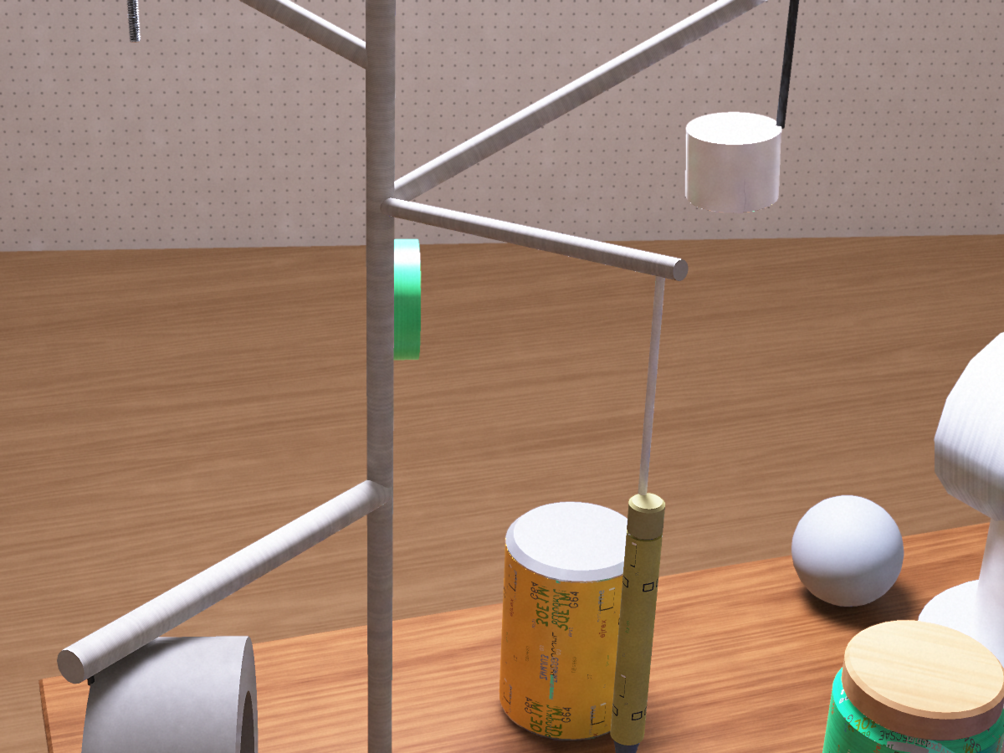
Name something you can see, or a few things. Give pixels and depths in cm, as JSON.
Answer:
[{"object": "jar", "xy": [916, 693], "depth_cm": 71.6}, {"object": "cap", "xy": [733, 162], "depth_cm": 66.2}]

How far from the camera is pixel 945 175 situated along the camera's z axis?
344.6 centimetres

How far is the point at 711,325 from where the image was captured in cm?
308.0

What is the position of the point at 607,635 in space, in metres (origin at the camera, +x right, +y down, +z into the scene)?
(0.054, 0.134, 0.876)

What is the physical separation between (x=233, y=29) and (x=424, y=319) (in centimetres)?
64.9

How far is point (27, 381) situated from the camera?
9.187 feet

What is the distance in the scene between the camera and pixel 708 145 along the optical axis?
2.175ft

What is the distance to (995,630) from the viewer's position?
3.003 feet

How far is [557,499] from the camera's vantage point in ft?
8.274

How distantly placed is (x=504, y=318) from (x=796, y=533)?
207.4 cm

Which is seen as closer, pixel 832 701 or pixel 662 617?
pixel 832 701

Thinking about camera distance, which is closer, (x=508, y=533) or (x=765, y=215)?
(x=508, y=533)

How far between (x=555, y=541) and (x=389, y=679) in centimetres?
18.4

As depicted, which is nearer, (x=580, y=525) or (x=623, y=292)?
(x=580, y=525)

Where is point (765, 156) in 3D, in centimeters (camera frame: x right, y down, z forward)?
(10.3, -8.7, 66.4)

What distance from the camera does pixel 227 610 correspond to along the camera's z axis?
2244 millimetres

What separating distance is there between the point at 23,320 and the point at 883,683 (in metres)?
2.506

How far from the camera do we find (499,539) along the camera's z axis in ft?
7.942
